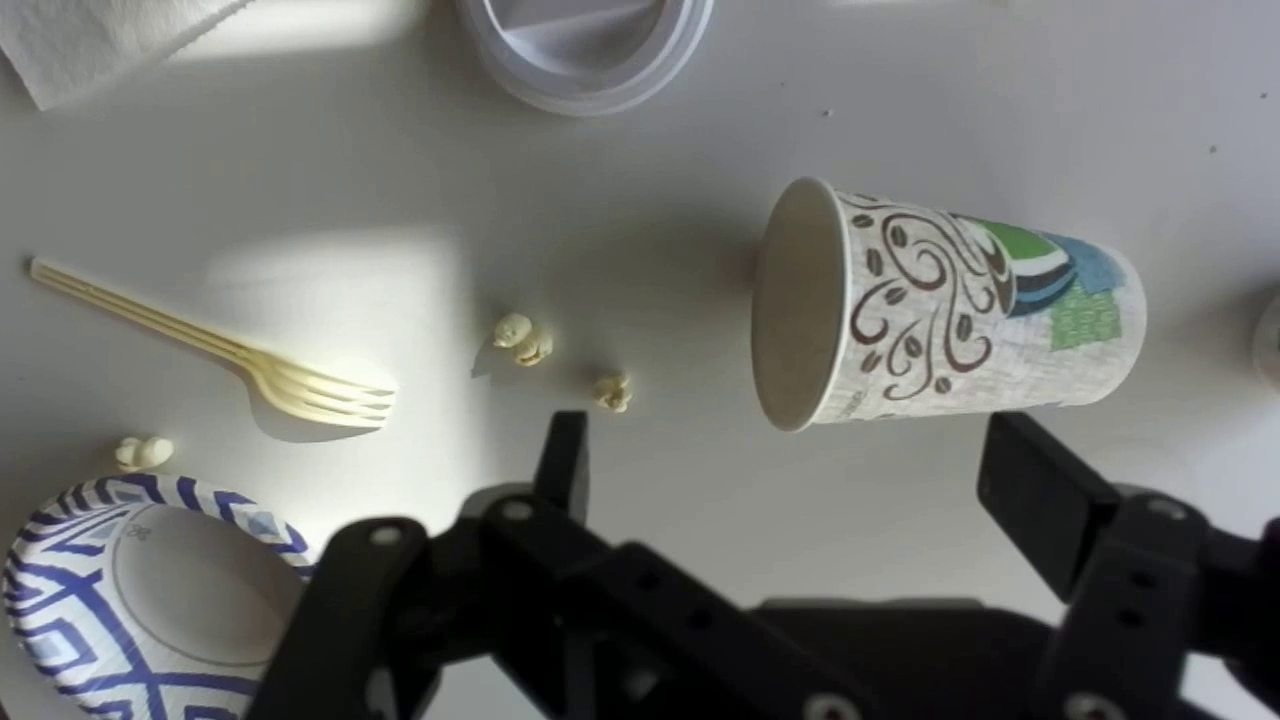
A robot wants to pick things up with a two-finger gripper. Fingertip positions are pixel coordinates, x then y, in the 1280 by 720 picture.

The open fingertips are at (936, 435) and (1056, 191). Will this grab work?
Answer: Yes

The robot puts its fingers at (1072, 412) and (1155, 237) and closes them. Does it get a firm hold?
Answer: No

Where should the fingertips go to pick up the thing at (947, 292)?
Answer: [[936, 425], [994, 182]]

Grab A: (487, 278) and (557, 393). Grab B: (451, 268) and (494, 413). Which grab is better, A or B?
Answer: A

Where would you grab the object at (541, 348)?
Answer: [[490, 360], [560, 312]]

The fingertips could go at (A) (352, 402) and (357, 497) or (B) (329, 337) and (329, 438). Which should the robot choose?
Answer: B

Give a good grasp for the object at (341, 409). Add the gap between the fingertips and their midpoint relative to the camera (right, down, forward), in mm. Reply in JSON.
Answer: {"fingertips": [[298, 425], [314, 339]], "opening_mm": 43, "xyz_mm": [-146, 9, 316]}

